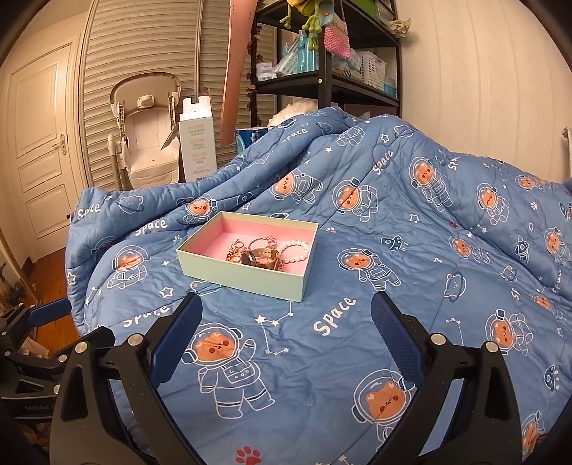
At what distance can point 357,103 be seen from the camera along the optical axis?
1233 mm

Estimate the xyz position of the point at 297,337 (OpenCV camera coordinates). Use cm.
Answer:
(1.5, 12.6, 23.8)

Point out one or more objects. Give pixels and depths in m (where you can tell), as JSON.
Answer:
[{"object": "white bead bracelet", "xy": [295, 248]}, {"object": "thin ring-shaped bangle", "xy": [258, 243]}, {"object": "blue space-print quilt", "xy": [357, 358], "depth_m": 0.206}]

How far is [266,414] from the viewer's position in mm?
148

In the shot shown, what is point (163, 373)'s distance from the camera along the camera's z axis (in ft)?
0.194

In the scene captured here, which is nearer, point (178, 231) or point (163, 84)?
point (178, 231)

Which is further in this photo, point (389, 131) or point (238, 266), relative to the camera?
point (389, 131)

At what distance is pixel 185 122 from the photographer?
58.7cm

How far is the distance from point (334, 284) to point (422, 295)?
0.141 m

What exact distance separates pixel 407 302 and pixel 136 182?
4.451 ft

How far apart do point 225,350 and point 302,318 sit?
0.104 metres

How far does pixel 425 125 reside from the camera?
1.039 metres

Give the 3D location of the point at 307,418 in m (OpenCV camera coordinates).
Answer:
(0.020, 0.172, 0.146)

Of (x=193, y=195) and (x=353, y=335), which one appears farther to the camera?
(x=193, y=195)

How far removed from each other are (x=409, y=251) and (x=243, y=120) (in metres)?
1.566

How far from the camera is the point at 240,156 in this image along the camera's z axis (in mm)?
586

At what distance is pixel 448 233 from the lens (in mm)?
401

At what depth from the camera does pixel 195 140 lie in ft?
2.070
